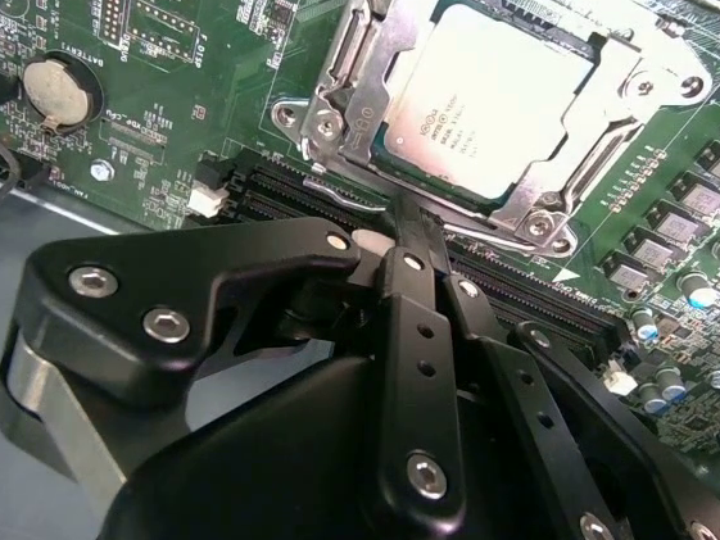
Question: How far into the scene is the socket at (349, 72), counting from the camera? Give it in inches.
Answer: 5.3 in

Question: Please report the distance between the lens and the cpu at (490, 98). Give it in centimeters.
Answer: 13.1 cm

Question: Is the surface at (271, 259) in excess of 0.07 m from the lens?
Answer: yes

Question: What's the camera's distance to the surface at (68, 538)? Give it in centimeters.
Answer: 11.4 cm

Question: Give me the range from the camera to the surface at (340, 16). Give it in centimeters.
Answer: 13.3 cm

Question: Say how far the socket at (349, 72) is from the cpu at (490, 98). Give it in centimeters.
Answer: 3.8 cm

